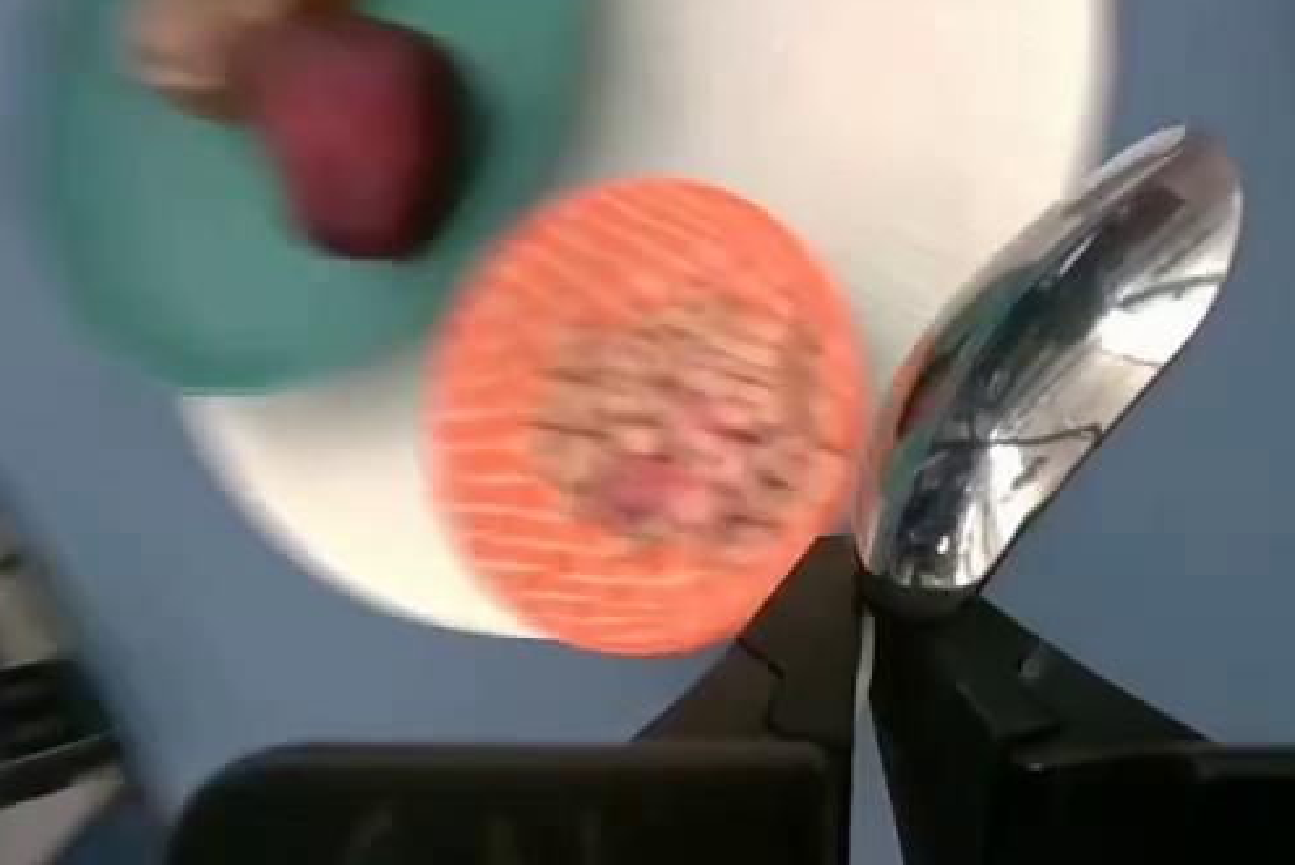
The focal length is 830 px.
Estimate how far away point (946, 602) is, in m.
0.080
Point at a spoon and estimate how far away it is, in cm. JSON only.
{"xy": [1050, 361], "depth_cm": 7.8}
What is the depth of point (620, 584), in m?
0.210
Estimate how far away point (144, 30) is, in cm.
32.8
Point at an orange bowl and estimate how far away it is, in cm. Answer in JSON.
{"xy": [643, 416], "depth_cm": 20.9}
